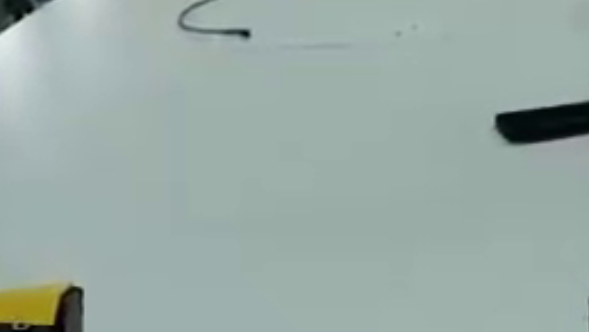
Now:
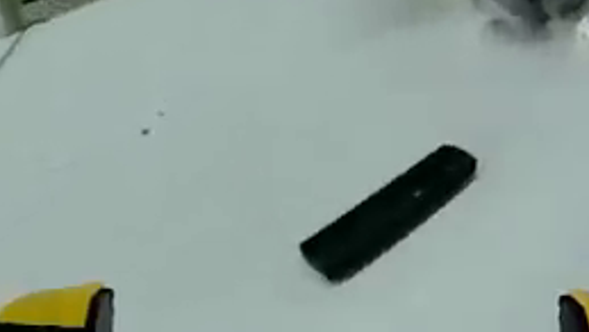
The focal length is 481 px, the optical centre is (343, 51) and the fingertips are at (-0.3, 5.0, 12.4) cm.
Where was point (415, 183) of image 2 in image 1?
out of view
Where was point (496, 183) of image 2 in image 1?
out of view
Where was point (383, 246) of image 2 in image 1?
[557, 135]
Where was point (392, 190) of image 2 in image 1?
[578, 107]
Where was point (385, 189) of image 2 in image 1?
[573, 105]
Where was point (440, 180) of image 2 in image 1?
out of view
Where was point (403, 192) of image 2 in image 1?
[586, 111]
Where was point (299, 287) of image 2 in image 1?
[485, 139]
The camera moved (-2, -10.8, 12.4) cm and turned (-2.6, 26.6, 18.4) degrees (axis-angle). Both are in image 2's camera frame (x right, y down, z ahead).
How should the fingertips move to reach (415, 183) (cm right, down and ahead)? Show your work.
Match in image 1: out of view, so can't triangulate
Depth ≈ 35.0 cm
Right of the camera ≈ 5.4 cm
Down from the camera ≈ 9.9 cm
Offset = (right, down, depth) - fingertips = (5.4, 9.9, 35.0) - (-0.3, 5.0, 12.4) = (5.7, 4.9, 22.6) cm
Would closing now pinch that exact spot? no
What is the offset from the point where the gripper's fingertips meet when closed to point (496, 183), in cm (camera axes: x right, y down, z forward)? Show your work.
Match in image 1: out of view, so can't triangulate
Depth ≈ 34.9 cm
Right of the camera ≈ 11.9 cm
Down from the camera ≈ 10.1 cm
Offset = (right, down, depth) - fingertips = (11.9, 10.1, 34.9) - (-0.3, 5.0, 12.4) = (12.2, 5.1, 22.5) cm
Would closing now pinch that exact spot? no
